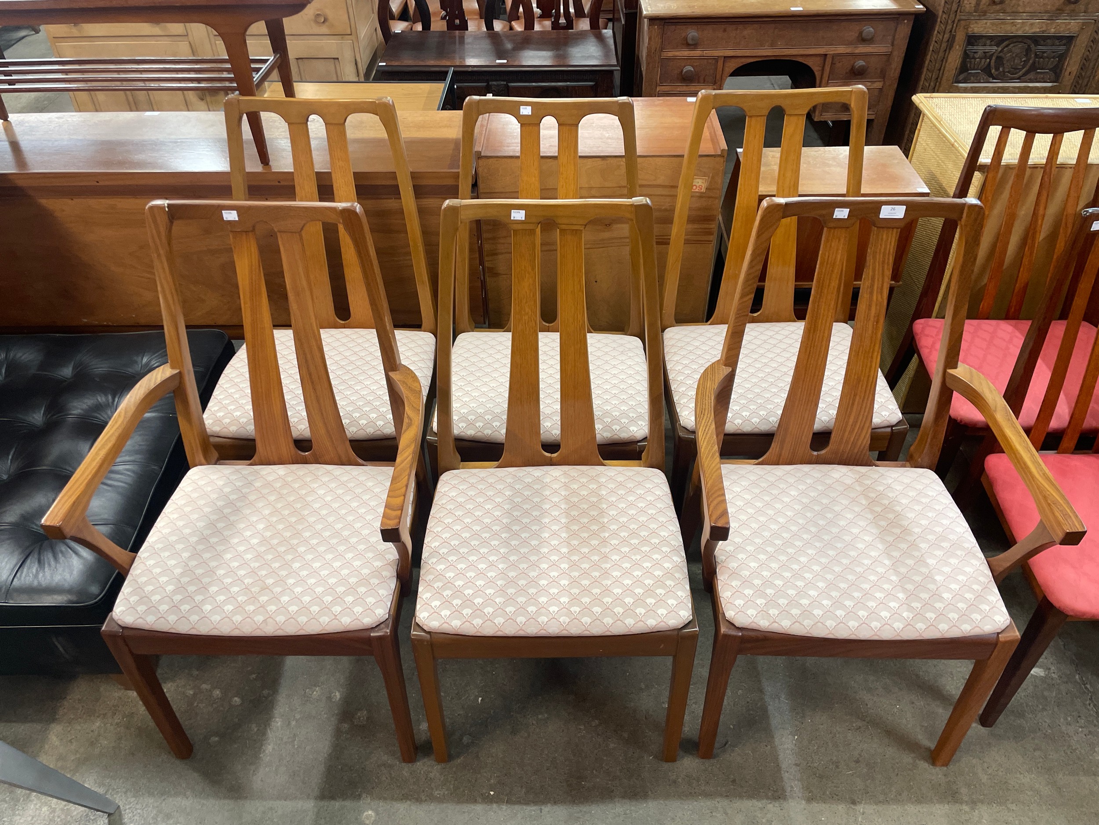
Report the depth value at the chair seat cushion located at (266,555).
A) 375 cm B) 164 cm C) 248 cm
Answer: B
